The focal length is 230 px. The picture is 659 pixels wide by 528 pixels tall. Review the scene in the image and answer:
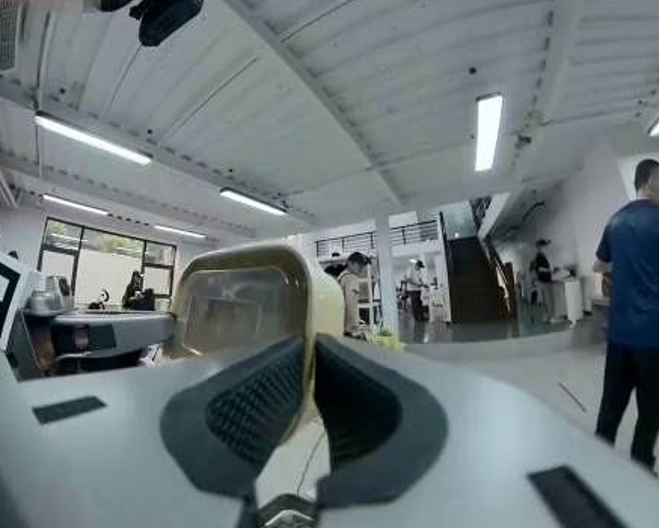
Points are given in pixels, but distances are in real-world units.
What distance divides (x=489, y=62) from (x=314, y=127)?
1.707 m

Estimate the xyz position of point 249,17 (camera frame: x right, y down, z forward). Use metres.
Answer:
(-0.450, -1.429, 0.814)

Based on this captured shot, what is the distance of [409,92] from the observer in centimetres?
159.9

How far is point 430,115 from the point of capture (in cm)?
188.5

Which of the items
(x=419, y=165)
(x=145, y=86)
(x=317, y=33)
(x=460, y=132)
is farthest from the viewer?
(x=419, y=165)

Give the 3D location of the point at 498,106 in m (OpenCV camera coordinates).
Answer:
(1.276, -1.087, 1.222)

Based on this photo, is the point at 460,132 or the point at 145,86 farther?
the point at 460,132

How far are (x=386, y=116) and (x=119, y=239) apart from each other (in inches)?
240.49

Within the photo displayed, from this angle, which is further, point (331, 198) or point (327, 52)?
point (331, 198)

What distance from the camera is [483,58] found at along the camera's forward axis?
116.6cm

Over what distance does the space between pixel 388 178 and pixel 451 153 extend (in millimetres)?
935

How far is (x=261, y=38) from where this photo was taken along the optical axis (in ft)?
2.986

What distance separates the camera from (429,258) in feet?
16.063

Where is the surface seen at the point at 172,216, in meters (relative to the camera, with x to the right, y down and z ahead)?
(-3.137, -0.866, 3.882)

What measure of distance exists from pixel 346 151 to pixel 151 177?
2.845 metres

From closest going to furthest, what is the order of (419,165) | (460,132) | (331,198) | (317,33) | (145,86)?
1. (317,33)
2. (145,86)
3. (460,132)
4. (419,165)
5. (331,198)

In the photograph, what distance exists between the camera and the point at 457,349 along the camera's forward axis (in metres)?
3.280

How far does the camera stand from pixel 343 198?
12.642 feet

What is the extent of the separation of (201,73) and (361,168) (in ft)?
7.214

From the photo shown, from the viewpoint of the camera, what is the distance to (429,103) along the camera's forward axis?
67.83 inches

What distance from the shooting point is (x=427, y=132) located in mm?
2149

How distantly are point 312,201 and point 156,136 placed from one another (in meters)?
2.648

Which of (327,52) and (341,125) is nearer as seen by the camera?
(327,52)
